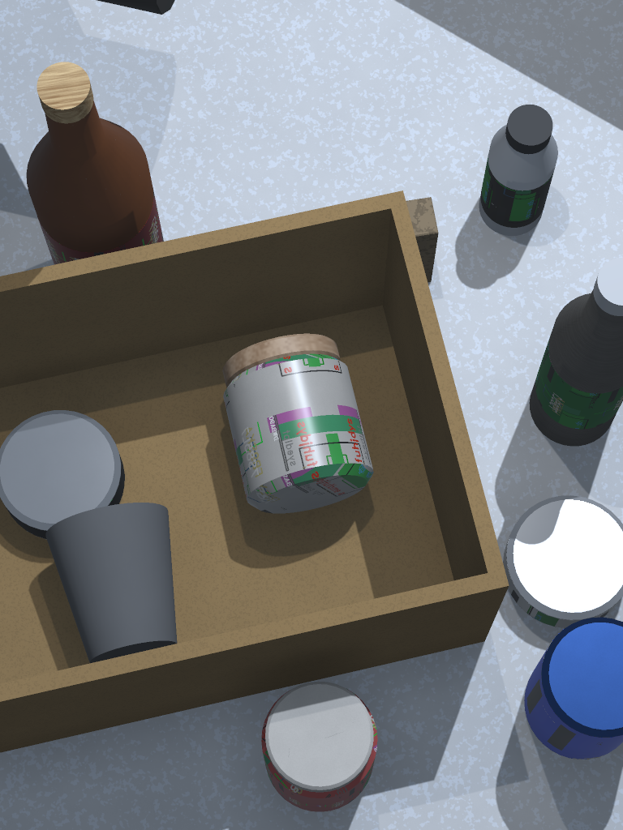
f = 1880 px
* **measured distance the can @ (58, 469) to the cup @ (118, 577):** 0.1 m
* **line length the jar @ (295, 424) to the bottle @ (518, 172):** 0.2 m
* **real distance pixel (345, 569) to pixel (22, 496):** 0.2 m
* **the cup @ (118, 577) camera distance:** 1.2 m
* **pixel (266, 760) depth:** 1.2 m
